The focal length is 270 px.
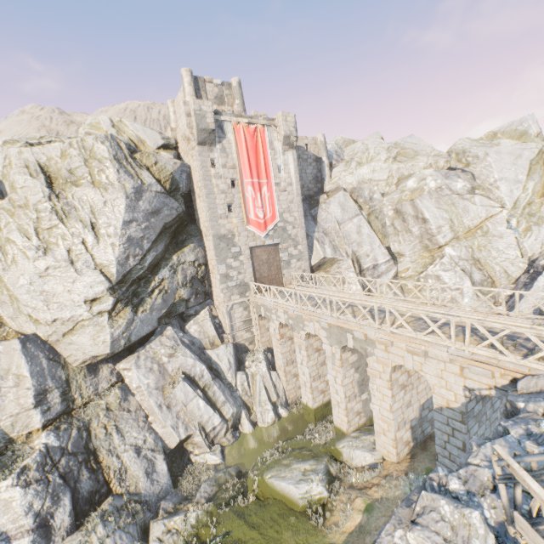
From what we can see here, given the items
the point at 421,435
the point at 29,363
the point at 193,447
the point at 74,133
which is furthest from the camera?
the point at 74,133

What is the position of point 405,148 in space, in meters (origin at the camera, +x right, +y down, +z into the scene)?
(15.41, -14.32, 31.50)

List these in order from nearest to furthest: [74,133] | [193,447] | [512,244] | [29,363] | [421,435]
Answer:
[421,435] → [29,363] → [193,447] → [512,244] → [74,133]

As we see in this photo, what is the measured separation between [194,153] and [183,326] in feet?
43.0

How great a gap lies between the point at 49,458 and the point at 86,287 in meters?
8.62

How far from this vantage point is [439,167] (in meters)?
28.4

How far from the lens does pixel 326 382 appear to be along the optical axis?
60.9 ft

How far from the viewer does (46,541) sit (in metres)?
11.6

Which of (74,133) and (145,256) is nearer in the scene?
(145,256)

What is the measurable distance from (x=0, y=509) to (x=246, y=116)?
26296mm

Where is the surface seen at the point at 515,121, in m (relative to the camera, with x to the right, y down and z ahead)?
(23.33, -14.46, 26.06)

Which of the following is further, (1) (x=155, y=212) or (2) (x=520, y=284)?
(2) (x=520, y=284)

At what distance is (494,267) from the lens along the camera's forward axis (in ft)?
74.7

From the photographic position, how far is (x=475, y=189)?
82.2 feet

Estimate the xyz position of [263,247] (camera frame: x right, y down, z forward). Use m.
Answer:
(-0.69, -2.07, 23.22)

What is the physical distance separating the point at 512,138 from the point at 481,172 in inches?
202

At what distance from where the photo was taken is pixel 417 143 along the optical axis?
31.7 metres

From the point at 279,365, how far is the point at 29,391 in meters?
14.8

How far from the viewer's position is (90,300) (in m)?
16.2

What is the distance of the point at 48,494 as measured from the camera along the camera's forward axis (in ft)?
40.7

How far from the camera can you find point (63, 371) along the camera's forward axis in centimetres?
1595

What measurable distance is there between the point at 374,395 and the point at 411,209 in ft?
65.5

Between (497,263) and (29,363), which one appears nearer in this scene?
(29,363)
